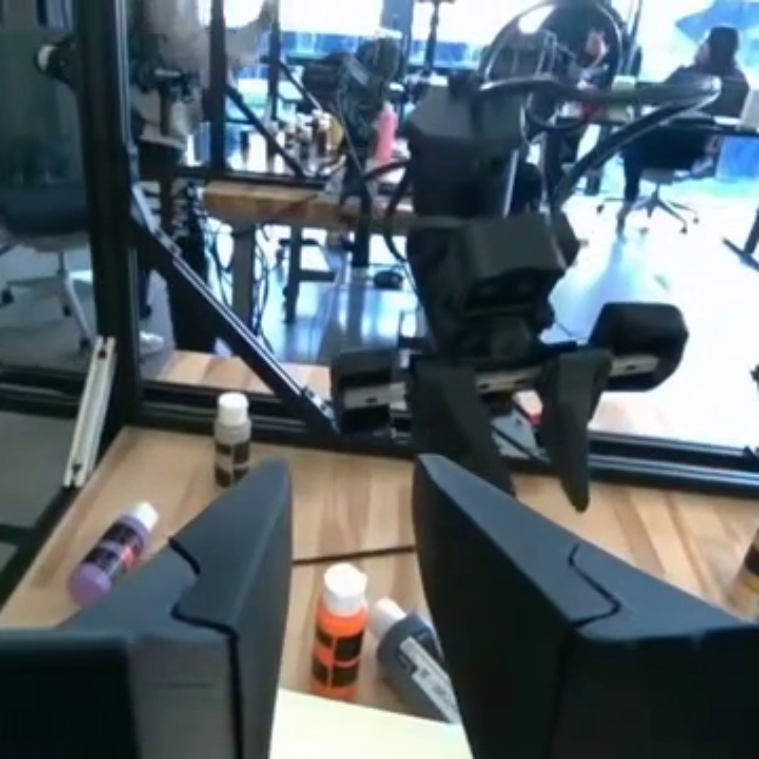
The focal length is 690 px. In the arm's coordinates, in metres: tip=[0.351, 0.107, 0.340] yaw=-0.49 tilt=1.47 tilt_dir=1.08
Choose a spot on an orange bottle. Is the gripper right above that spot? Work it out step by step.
Orange bottle: at (340, 612)
Spot straight below the gripper: below the picture
Offset right in the picture ≈ 0.014 m
Offset up in the picture ≈ 0.234 m
Picture right, in the arm's axes = (cos(yaw), sin(yaw)) = (cos(-0.49), sin(-0.49)) = (0.882, -0.471)
Picture up, in the arm's axes = (-sin(yaw), cos(yaw)) = (0.471, 0.882)
Move = offset right × picture right + offset up × picture up = 0.014 × (0.882, -0.471) + 0.234 × (0.471, 0.882) = (0.123, 0.200) m
Goal = tip + move = (0.351, 0.107) + (0.123, 0.200) = (0.474, 0.307) m
Distance to move = √(0.123² + 0.200²) = 0.235 m
Lined up (within 0.02 m)? 0.235 ≥ 0.02, so no
